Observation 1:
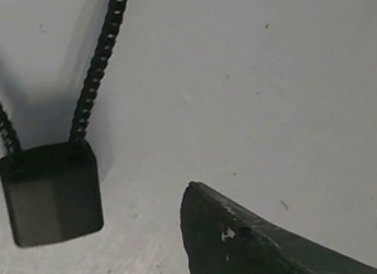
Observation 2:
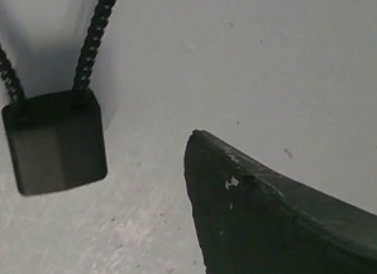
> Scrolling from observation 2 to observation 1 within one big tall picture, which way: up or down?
up
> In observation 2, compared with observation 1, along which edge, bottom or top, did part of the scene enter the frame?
bottom
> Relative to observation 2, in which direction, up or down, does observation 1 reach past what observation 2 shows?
up
